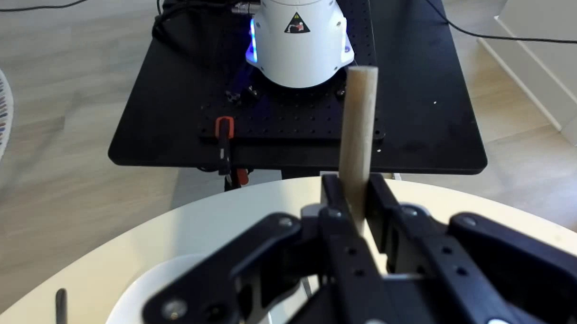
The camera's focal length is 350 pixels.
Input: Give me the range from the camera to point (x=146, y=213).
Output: 4.3 feet
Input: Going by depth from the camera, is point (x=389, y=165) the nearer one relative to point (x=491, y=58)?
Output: yes
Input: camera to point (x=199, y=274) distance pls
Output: 0.3 feet
